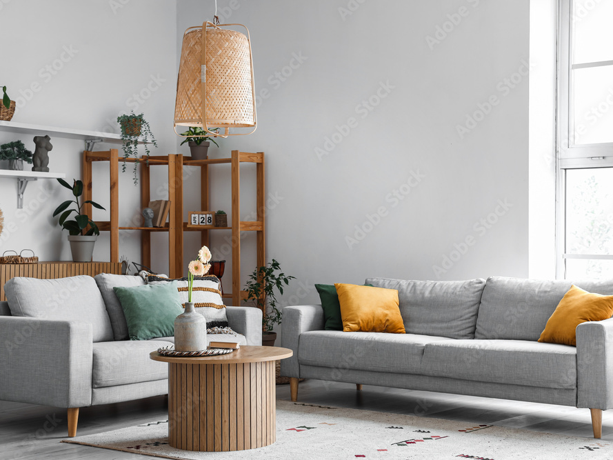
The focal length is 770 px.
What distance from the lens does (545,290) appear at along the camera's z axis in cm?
456

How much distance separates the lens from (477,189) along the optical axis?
17.5 feet

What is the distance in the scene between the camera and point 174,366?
366 cm

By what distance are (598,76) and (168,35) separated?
3690 millimetres

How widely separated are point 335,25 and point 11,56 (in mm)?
2422

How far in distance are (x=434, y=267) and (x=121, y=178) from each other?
9.03 feet

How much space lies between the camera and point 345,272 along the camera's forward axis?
5.95m

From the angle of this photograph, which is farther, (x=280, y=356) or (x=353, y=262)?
(x=353, y=262)

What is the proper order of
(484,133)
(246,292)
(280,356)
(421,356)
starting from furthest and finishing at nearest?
(246,292) → (484,133) → (421,356) → (280,356)

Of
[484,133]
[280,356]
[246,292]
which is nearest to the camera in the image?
[280,356]

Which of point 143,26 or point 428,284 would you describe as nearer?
point 428,284

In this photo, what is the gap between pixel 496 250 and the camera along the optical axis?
5.22m

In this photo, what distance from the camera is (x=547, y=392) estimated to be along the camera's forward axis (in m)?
3.94

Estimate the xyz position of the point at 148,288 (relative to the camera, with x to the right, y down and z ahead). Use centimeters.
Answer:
(-97, 36, 475)

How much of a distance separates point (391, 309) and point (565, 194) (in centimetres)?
147

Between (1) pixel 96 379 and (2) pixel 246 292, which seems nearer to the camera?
(1) pixel 96 379

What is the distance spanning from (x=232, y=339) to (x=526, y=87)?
2.57 meters

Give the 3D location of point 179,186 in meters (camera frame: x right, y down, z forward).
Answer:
(-1.04, -0.36, 6.35)

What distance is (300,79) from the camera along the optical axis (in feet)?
20.4

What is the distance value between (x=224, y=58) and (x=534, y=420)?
2.62 metres

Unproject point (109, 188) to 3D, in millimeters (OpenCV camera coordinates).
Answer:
(-1582, -333, 6231)

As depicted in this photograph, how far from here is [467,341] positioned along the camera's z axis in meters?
4.37

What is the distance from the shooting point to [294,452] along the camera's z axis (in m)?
3.54
